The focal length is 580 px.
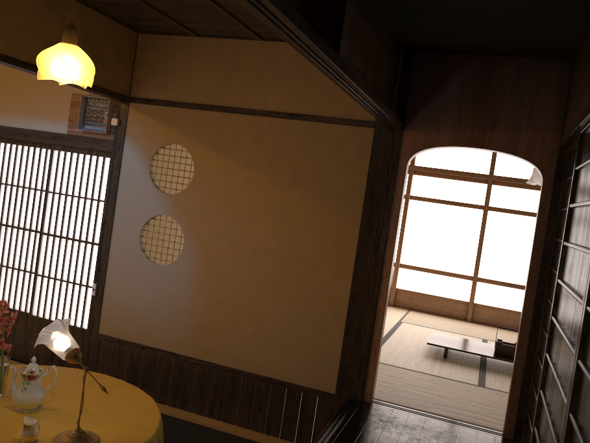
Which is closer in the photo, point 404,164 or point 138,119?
point 404,164

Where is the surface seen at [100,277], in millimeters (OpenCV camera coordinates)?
(-1681, 478, 5005)

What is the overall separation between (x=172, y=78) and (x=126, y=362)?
2.42 m

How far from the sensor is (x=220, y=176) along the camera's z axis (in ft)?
15.2

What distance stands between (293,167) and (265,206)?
1.25 ft

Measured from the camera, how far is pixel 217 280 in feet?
15.2

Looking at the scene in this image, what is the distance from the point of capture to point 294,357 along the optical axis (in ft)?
14.5

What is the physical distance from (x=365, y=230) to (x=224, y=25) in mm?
1851

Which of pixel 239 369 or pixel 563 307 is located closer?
pixel 563 307

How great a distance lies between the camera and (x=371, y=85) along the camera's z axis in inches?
136

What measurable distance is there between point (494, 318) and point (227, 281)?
4.77 m

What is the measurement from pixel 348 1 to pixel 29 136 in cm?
367

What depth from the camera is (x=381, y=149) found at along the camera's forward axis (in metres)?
4.20

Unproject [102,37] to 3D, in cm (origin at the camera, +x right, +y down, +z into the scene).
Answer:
(-150, -143, 448)

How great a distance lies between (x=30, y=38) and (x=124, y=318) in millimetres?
2339

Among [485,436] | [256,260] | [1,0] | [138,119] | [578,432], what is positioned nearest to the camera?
[578,432]

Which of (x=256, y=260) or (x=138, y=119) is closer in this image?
(x=256, y=260)

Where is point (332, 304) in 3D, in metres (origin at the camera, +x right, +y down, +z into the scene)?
(0.28, 0.63, 4.33)

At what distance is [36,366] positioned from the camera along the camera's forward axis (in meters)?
2.76

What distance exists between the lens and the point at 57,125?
5.16m

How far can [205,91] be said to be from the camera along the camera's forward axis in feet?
15.3

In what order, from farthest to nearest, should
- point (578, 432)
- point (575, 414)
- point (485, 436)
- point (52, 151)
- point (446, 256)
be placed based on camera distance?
point (446, 256) > point (52, 151) > point (485, 436) > point (575, 414) > point (578, 432)

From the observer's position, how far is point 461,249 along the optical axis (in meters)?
12.0
